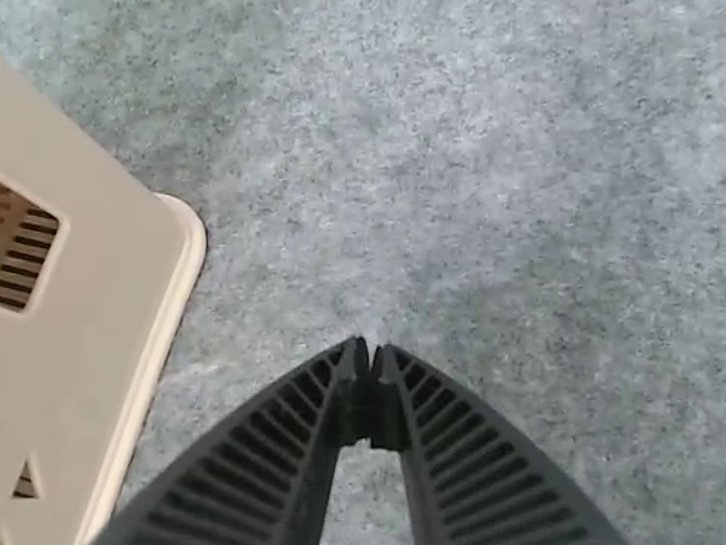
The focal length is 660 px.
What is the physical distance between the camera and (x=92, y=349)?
17.2cm

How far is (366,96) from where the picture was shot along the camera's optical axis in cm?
21.3

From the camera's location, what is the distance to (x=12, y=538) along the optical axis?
158mm

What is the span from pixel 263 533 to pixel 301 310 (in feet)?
0.36

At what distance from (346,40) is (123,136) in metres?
0.08

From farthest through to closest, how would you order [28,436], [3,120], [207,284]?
[207,284] → [28,436] → [3,120]

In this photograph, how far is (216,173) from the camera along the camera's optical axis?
0.22 metres

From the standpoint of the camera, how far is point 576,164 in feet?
0.62

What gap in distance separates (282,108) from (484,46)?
0.07 meters

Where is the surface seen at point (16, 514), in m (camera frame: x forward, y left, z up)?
(0.158, 0.077, -0.054)

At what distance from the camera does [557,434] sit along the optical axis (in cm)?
16.8

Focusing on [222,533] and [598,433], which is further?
[598,433]

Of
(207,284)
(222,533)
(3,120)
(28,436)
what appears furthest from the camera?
(207,284)

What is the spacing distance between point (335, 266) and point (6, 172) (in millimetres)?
88

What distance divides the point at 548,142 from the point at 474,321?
59mm

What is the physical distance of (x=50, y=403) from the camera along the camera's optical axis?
0.16m

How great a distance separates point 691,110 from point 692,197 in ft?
0.09

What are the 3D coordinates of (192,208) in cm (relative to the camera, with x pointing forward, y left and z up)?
(21.4, 5.3, 2.0)

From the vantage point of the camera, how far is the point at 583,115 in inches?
7.61

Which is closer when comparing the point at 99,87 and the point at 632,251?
the point at 632,251

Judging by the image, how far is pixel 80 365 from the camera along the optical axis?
0.17 metres

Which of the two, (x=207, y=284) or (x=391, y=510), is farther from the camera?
(x=207, y=284)

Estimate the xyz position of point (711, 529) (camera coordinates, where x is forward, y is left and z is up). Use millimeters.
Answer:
(153, -82, -61)
